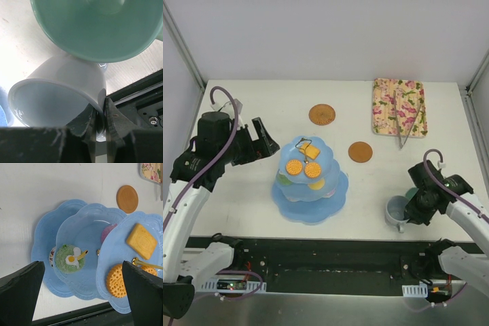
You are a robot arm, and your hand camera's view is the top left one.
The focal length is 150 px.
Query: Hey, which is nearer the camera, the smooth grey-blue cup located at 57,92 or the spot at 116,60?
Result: the spot at 116,60
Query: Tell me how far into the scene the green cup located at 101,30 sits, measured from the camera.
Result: 14.1 cm
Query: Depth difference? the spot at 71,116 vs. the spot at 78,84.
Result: 5.5 cm
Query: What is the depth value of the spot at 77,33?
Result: 13.6 cm
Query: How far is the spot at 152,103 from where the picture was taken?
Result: 21.6 cm
